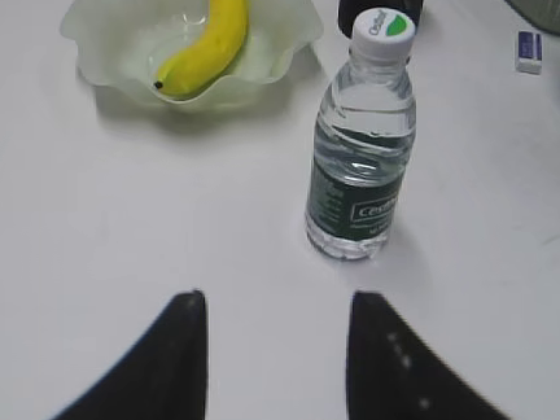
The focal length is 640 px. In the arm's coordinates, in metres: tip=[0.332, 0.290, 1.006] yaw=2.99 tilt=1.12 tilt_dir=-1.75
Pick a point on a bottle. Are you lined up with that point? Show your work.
Bottle: at (362, 157)
Spot straight below the gripper: below the picture
Offset right in the picture ≈ 0.060 m
Offset up in the picture ≈ 0.196 m
Picture right, in the arm's axes = (cos(yaw), sin(yaw)) = (cos(2.99), sin(2.99)) = (-0.989, 0.151)
Picture up, in the arm's axes = (-sin(yaw), cos(yaw)) = (-0.151, -0.989)
Move = offset right × picture right + offset up × picture up = 0.060 × (-0.989, 0.151) + 0.196 × (-0.151, -0.989) = (-0.089, -0.185) m
New position = tip + move = (0.332, 0.290) + (-0.089, -0.185) = (0.243, 0.105) m
Distance to move = √((-0.089)² + (-0.185)²) = 0.205 m
Lined up (within 0.02 m)? 0.205 ≥ 0.02, so no
